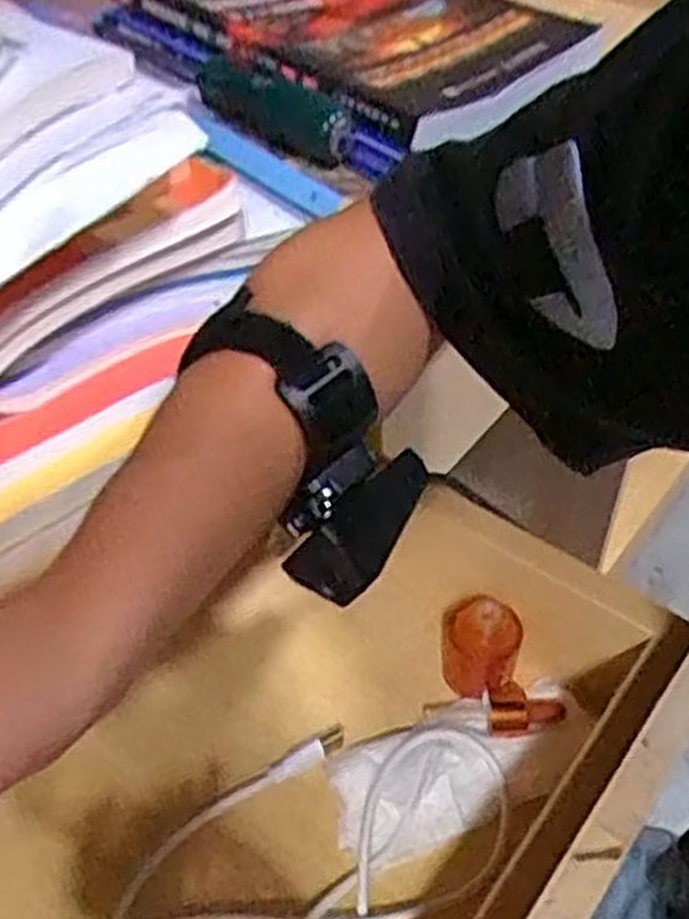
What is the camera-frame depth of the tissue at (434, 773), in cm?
45.3
